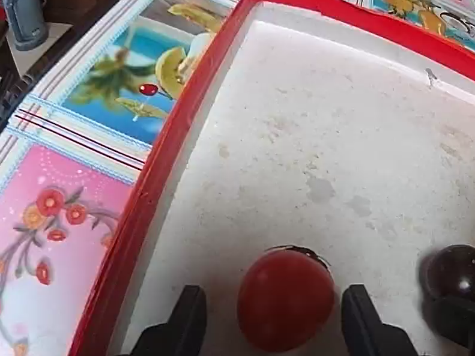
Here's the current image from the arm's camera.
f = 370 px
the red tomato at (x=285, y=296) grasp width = 3 cm
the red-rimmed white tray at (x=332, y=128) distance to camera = 18 cm
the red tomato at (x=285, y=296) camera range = 11 cm
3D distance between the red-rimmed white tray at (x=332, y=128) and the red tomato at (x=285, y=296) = 10 cm
